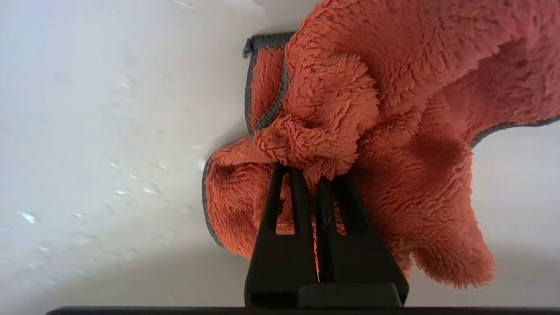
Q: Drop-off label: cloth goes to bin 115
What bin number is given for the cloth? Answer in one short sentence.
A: The cloth goes to bin 115.
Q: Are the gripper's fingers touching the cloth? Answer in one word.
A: Yes
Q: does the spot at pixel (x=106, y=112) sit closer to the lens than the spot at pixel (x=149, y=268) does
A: yes
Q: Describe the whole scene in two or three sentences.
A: A black gripper reaches in from the bottom of the view and meets a fluffy orange-red cloth with a dark edge. The cloth lies bunched up on a smooth, pale surface. Small shiny spots that look like water drops are scattered on the left.
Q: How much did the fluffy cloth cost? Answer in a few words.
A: Can't tell from the photo.
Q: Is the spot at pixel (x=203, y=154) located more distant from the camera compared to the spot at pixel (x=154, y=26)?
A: yes
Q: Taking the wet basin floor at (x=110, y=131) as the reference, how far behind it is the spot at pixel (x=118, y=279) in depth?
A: 25 millimetres
